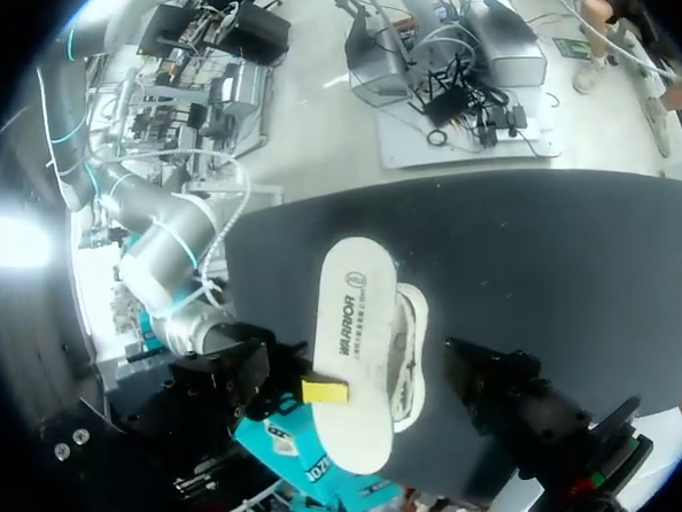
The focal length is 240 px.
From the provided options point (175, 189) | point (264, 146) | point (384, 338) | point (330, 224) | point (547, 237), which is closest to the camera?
point (384, 338)

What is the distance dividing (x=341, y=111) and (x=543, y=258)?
51.72 inches

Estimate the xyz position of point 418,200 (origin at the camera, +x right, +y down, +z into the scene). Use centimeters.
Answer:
(10.4, -7.5, 31.1)

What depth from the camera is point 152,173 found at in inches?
115.64

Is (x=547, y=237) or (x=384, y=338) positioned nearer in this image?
(x=384, y=338)

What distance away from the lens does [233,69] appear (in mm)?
1358

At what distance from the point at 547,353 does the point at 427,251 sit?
0.743 feet

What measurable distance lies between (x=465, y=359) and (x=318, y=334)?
14.4 cm

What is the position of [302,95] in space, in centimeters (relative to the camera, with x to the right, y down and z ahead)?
(-27.5, -109.0, 138.2)

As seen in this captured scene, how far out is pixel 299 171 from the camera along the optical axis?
4.782 feet

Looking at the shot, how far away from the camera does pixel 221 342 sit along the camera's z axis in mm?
241

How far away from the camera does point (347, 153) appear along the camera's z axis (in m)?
1.218

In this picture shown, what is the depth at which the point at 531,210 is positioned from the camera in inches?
8.72

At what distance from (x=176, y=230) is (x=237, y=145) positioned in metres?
1.865

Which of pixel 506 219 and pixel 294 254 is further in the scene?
pixel 294 254

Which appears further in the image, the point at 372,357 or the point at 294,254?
the point at 294,254

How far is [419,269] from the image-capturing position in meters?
0.321

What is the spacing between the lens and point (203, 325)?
264mm

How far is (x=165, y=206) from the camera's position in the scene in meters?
0.286

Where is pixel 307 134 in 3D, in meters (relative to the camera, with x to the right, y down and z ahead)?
(-0.220, -0.761, 1.386)

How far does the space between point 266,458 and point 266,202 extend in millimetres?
1531

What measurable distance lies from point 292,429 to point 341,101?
4.837 ft

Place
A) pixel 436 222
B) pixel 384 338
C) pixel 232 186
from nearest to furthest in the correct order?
pixel 384 338, pixel 436 222, pixel 232 186
